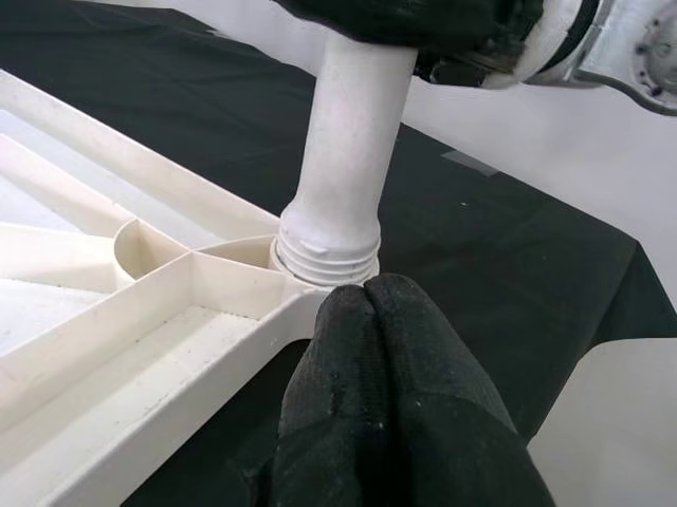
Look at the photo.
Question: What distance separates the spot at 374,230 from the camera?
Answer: 22.2 centimetres

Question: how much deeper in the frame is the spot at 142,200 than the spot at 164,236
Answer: 5.4 centimetres

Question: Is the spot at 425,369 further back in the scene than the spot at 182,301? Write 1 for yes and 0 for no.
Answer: 0

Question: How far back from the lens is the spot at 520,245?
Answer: 38.5 centimetres

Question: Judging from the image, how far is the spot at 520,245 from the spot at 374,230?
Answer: 21.7 centimetres

